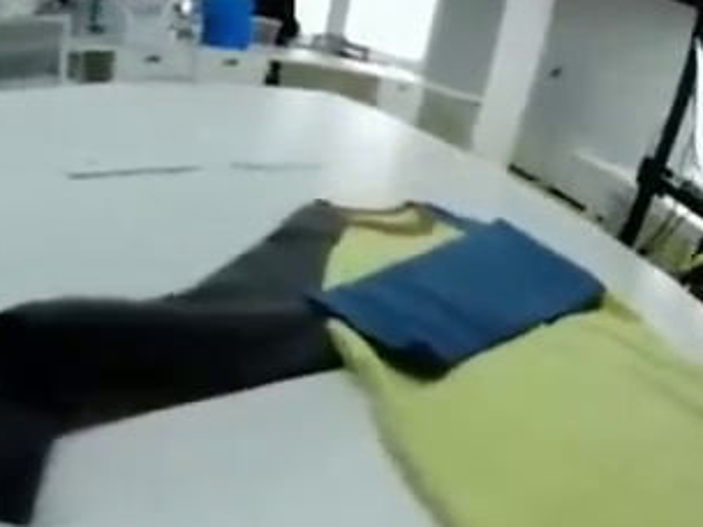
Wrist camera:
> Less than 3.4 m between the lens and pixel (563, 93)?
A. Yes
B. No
B
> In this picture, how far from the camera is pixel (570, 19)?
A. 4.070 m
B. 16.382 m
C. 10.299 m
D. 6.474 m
A
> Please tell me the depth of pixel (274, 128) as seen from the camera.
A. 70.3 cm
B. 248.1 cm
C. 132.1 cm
A
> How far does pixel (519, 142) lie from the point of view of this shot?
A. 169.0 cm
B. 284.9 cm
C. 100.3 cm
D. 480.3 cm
D
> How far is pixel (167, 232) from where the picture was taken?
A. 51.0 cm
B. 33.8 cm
B
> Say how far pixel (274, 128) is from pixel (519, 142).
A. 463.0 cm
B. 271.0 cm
A
